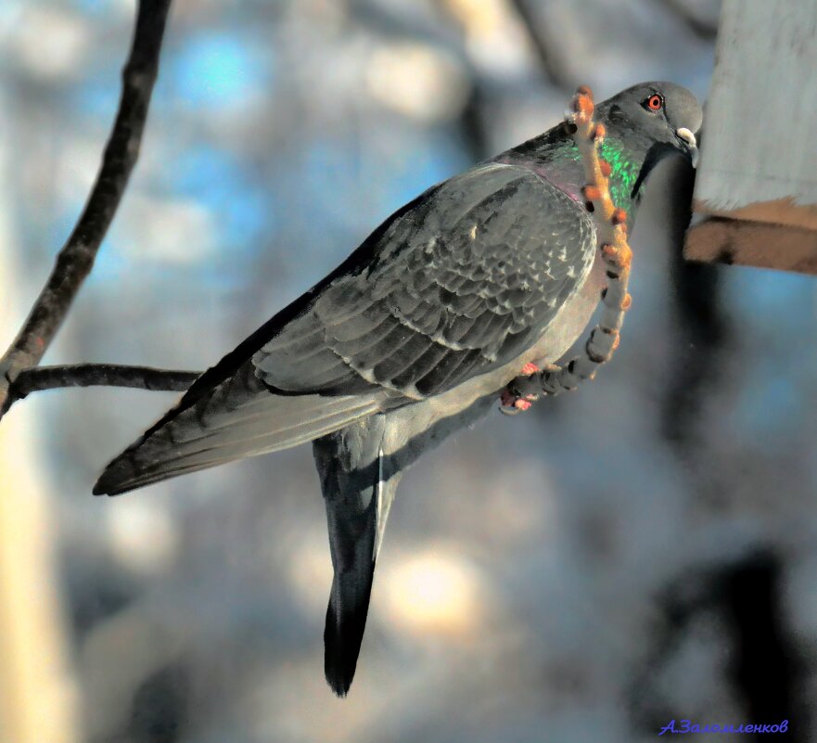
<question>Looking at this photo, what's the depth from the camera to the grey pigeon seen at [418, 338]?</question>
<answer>556 millimeters.</answer>
